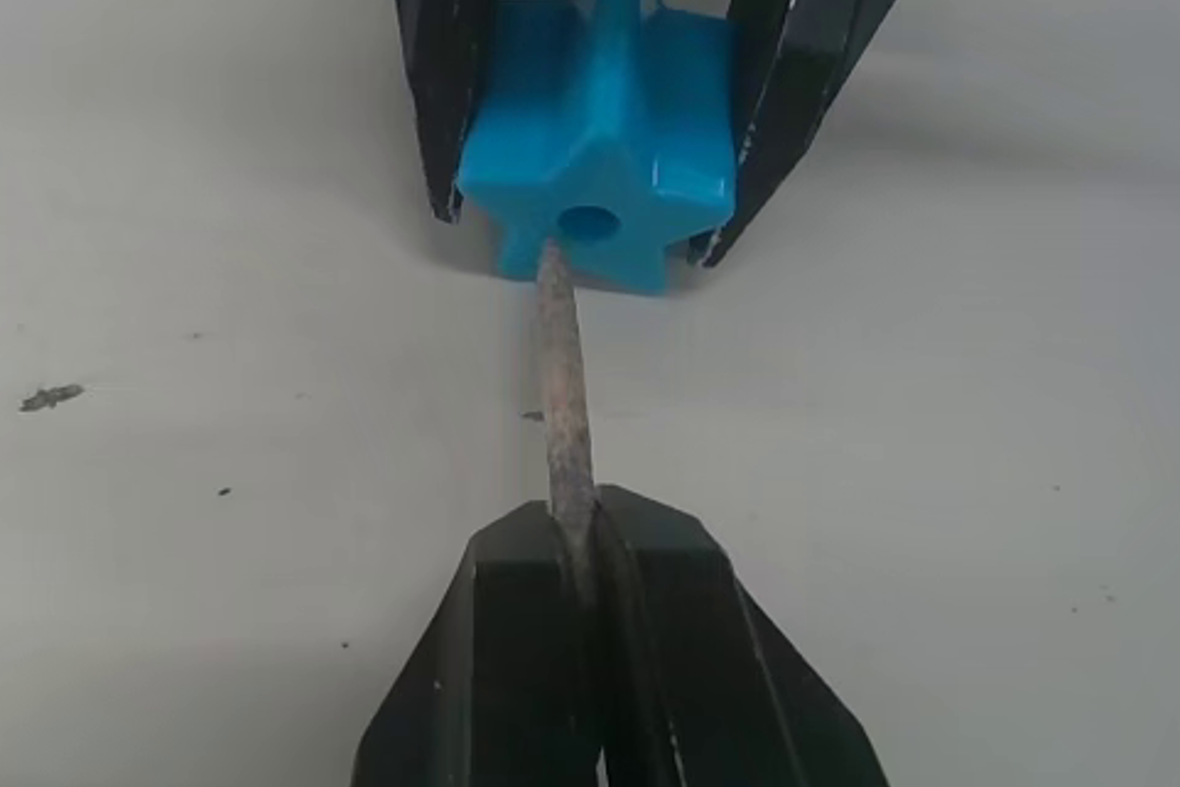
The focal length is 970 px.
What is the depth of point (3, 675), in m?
0.10
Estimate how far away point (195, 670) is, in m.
0.10
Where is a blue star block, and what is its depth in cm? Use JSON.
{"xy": [592, 121], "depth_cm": 10.1}
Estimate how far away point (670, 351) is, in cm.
12.1
